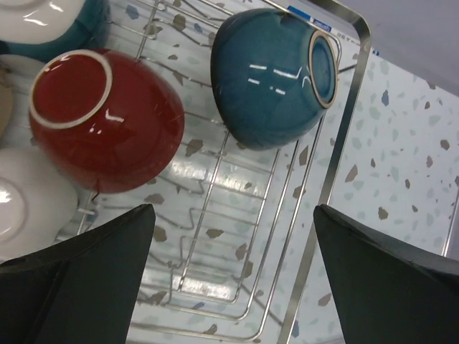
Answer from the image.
**Question:** what's the side-to-side gap from the fingers to the white bowl at (39,200)
Give it in inches. Reply in plain English.
**Answer:** About 6.1 in left.

**Question:** Would the gripper have to move left or right to meet the dish rack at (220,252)? Reply in plain English.
**Answer:** Left, I think.

**Question:** For alignment with the dark teal glazed ceramic bowl at (273,64), is a rightward move of the end effector required?
**Answer:** Yes.

**Question:** What's the approach distance from the fingertips to the dark teal glazed ceramic bowl at (273,64)? Give it in inches. Reply in plain English.
**Answer:** 4.4 in in the pointing direction.

**Question:** For alignment with the dark red bowl at (107,120), what lateral step should the arm take? Give it in inches. Reply in plain English.
**Answer:** Estimate: 3.2 in left.

